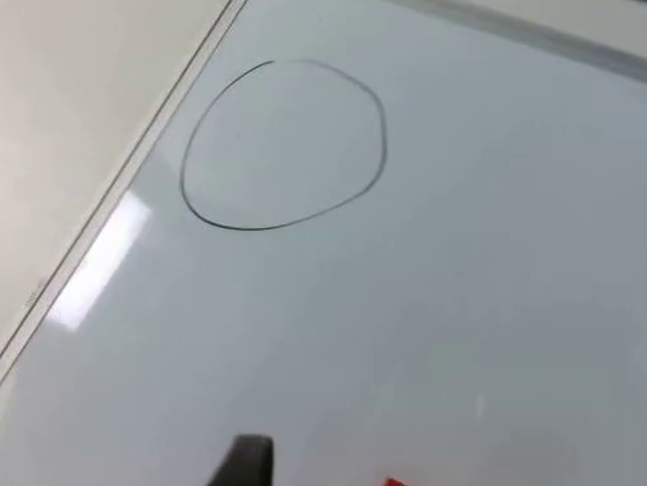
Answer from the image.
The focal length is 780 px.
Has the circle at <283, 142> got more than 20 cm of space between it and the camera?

Yes

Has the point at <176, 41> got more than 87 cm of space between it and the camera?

No

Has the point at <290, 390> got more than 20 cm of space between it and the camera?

Yes

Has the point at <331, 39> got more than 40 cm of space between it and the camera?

Yes

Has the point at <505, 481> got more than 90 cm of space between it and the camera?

No

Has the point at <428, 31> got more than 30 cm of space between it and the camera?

Yes

